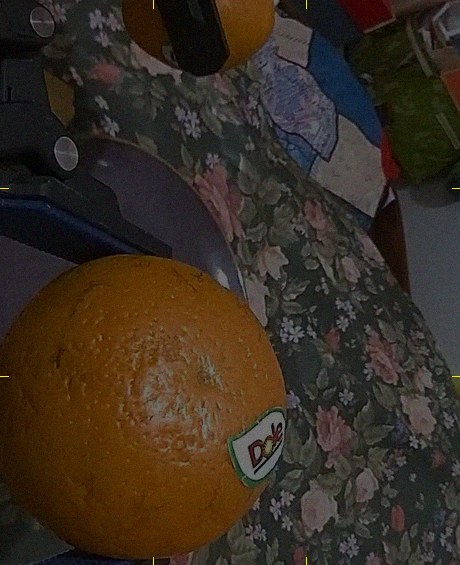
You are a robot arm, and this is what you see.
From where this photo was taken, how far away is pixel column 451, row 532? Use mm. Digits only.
471

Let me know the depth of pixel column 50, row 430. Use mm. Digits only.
77

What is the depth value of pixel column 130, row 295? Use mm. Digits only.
89

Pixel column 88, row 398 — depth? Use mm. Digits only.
78

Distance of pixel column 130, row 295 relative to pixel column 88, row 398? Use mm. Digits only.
21

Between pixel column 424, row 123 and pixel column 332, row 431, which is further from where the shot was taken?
pixel column 424, row 123

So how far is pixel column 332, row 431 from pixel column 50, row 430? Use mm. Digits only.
354

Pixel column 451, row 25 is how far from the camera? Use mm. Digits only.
1538

